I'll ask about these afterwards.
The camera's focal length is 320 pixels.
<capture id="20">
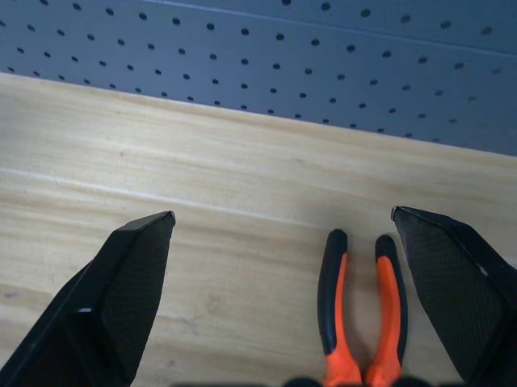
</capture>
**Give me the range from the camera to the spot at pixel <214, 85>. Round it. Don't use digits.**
Twenty-six centimetres

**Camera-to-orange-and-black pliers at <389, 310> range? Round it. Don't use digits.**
Nineteen centimetres

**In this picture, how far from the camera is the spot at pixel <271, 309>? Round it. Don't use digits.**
Twenty centimetres

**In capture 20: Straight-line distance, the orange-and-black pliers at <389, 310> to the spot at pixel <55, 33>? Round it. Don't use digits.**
Thirty centimetres

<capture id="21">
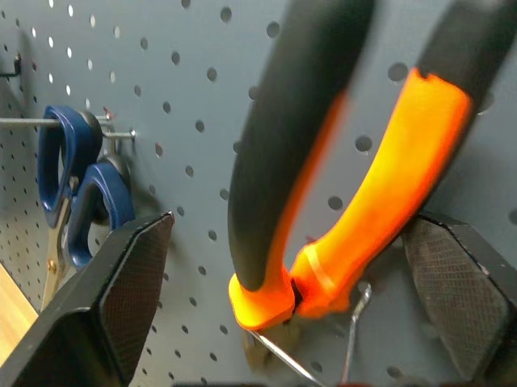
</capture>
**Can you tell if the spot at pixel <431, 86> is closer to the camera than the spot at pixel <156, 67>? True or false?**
True

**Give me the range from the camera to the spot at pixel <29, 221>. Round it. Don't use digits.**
Twenty-eight centimetres

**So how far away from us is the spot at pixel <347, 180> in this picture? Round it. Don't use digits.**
Eleven centimetres

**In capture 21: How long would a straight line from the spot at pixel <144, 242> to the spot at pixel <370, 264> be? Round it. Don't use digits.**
Seven centimetres

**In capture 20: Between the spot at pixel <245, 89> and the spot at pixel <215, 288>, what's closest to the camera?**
The spot at pixel <215, 288>

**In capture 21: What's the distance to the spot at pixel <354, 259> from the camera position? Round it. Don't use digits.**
Nine centimetres

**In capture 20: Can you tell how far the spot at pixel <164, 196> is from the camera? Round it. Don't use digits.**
Twenty-four centimetres

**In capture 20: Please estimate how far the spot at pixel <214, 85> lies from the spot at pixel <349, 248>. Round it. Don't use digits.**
Seventeen centimetres

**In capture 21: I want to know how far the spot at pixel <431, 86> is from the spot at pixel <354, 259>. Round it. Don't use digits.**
Five centimetres

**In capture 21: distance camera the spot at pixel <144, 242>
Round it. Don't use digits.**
Eight centimetres

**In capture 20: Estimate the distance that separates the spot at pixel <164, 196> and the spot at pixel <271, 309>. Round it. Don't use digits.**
Eleven centimetres

